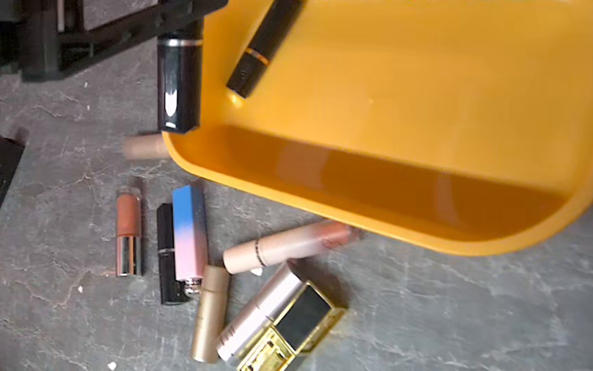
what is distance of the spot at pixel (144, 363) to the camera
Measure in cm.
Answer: 36.2 centimeters.
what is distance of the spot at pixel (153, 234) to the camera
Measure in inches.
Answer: 15.3 inches.
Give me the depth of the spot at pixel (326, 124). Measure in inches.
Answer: 13.5 inches.
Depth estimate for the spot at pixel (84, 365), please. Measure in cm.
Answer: 38.8 centimeters.
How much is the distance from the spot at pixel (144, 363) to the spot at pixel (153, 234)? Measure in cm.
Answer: 10.1 centimeters.
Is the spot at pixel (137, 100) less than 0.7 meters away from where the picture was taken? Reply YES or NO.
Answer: YES.
